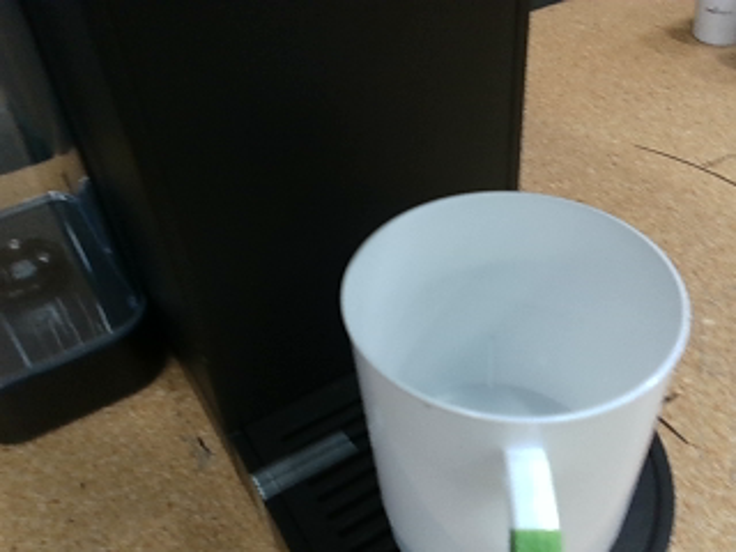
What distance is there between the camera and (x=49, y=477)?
0.843 ft

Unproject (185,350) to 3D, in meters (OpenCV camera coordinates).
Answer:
(-0.067, 0.026, 0.242)

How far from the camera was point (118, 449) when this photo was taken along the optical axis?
264mm

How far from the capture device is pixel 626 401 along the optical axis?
0.412 ft

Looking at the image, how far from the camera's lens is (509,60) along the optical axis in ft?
0.675

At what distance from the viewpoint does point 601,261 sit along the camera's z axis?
0.569 feet

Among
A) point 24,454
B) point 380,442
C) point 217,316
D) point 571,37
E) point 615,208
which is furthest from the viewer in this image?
point 571,37

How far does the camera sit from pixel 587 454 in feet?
0.432

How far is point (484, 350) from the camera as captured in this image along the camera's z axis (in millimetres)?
206

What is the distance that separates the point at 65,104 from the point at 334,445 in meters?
0.135

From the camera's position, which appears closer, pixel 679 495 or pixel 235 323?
pixel 235 323

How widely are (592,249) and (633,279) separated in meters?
0.013

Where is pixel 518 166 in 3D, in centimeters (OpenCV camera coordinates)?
(4.6, -3.6, 23.2)

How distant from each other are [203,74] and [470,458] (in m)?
0.102

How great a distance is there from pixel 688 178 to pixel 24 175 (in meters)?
0.313

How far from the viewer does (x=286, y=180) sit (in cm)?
18.7

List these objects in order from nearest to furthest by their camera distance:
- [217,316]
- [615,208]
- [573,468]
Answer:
[573,468]
[217,316]
[615,208]

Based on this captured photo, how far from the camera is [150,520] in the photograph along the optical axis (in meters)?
0.241

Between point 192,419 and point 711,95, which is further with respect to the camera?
point 711,95

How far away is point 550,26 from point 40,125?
1.335 feet

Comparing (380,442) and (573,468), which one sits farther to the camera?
(380,442)

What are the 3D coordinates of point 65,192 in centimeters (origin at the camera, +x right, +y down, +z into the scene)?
(-10.7, -2.9, 24.3)

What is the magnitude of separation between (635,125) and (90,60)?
1.113ft
